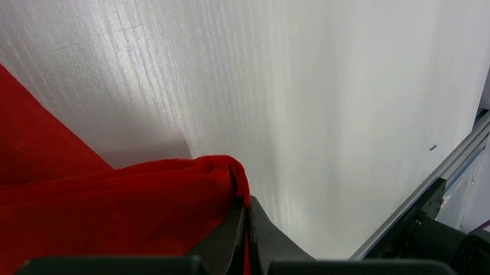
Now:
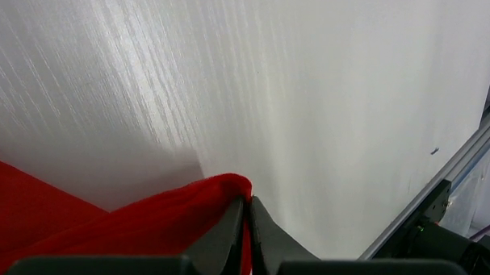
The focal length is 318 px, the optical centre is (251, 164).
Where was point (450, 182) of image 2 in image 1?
[445, 181]
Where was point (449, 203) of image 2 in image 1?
[443, 201]
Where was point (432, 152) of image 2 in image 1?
[430, 148]
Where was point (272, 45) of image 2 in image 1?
[300, 18]
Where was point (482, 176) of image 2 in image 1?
[472, 180]
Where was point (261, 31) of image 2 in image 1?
[293, 2]
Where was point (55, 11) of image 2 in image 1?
out of view
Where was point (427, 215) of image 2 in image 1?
[424, 210]
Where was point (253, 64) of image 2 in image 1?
[282, 34]
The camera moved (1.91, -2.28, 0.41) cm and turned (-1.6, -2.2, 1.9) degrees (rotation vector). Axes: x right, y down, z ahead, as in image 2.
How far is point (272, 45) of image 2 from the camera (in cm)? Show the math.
Match in image 1: (300, 18)
Lens distortion: small
Without the rotation = (300, 18) rotated by (1.6, 2.2, -1.9) degrees = (308, 4)
Parallax in y = 4 − 45 = -41 px
Pixels from centre = 4 − 164 = -160 px
Depth = (focal length × move down − pixels from centre × move ahead) ÷ parallax = (318 × (-2.28) − (-160) × 0.41) ÷ (-41) = (-725.04 − (-65.6)) ÷ (-41) = -659.44 ÷ (-41) = 16.1 cm
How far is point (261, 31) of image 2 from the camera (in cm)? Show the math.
Match in image 1: (293, 2)
Lens distortion: small
Without the rotation = (293, 2) rotated by (1.6, 2.2, -1.9) degrees = (301, -12)
Parallax in y = -12 − 31 = -43 px
Pixels from centre = -12 − 164 = -176 px
Depth = (focal length × move down − pixels from centre × move ahead) ÷ parallax = (318 × (-2.28) − (-176) × 0.41) ÷ (-43) = (-725.04 − (-72.16)) ÷ (-43) = -652.88 ÷ (-43) = 15.2 cm
